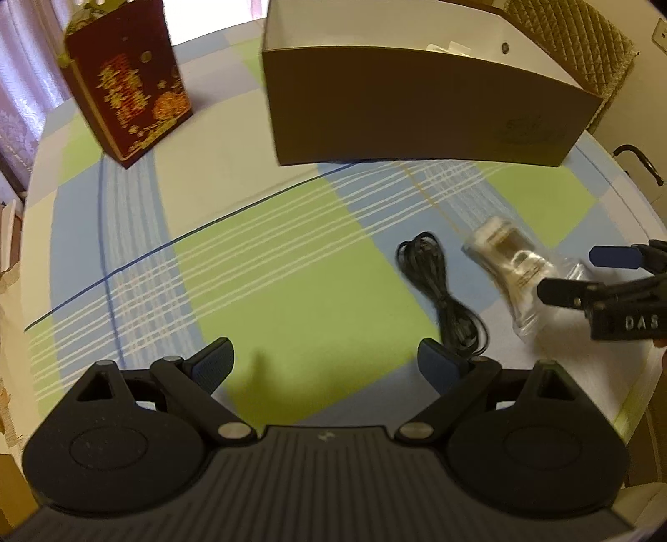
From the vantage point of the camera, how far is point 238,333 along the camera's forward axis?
208mm

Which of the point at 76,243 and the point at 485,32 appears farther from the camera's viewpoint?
the point at 485,32

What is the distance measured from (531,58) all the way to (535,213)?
23.8cm

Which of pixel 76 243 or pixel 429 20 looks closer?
pixel 76 243

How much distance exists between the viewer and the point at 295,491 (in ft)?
0.14

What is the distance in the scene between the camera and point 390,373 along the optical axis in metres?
0.20

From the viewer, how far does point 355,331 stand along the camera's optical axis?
0.21 m

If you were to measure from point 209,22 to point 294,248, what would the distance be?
1396 mm

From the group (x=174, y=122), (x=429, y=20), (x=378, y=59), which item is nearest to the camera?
(x=378, y=59)

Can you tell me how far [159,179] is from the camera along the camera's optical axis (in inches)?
10.68

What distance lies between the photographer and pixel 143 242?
240 millimetres

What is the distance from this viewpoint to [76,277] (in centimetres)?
22.2

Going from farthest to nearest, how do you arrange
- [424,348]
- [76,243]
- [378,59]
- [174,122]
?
[174,122] > [76,243] > [378,59] > [424,348]

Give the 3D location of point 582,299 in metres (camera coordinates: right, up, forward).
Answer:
(0.153, -0.020, 0.138)

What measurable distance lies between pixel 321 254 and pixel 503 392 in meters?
0.17

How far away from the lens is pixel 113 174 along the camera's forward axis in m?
0.28

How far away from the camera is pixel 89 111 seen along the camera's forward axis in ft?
0.68

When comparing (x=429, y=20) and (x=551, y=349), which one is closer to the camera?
(x=551, y=349)

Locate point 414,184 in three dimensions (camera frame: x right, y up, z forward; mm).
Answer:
(81, 74, 269)

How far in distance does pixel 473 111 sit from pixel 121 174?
0.36m

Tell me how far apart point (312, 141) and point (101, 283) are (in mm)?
226

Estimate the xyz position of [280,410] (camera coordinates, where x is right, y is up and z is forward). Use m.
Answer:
(-0.029, -0.094, 0.185)

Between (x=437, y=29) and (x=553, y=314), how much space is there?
1.367 feet
